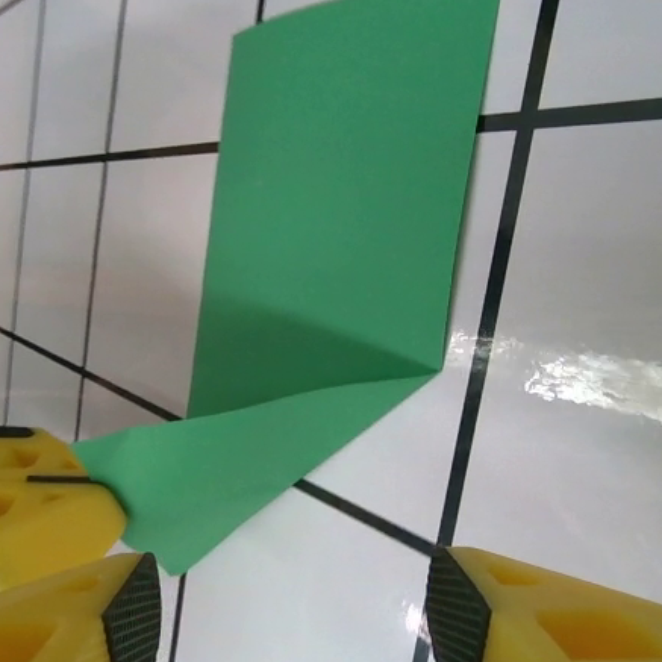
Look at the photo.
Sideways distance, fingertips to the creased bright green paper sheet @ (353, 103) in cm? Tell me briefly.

Roughly 1.7 cm to the right.

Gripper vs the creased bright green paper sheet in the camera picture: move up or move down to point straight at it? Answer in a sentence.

I'd say up.

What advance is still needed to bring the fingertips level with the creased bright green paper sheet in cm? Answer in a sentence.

The creased bright green paper sheet is 10.9 cm ahead.

